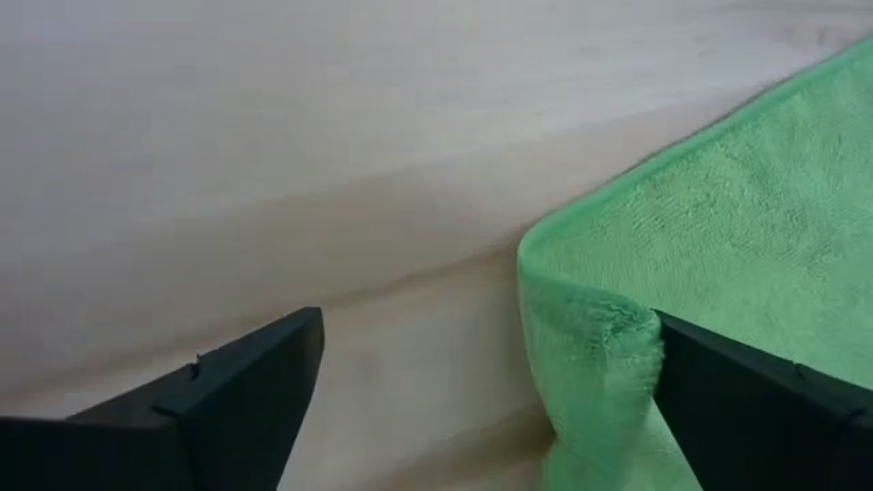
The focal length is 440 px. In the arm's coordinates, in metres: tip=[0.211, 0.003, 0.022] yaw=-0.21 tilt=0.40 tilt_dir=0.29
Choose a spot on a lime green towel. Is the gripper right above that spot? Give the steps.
Lime green towel: pixel (723, 237)
Going straight down, the gripper lands at: (447, 302)
Offset right in the picture ~ 0.104 m
Offset up in the picture ~ 0.014 m
Picture right, in the arm's axes = (cos(yaw), sin(yaw)) = (cos(-0.21), sin(-0.21)) = (0.978, -0.208)
Picture up, in the arm's axes = (-sin(yaw), cos(yaw)) = (0.208, 0.978)
Move = offset right * picture right + offset up * picture up = 0.104 * (0.978, -0.208) + 0.014 * (0.208, 0.978) = (0.105, -0.008) m
Target = tip + move = (0.211, 0.003) + (0.105, -0.008) = (0.316, -0.005) m
Length of the move = sqrt(0.105**2 + (-0.008)**2) = 0.105 m
Lined up (within 0.02 m)? 0.105 >= 0.02, so no
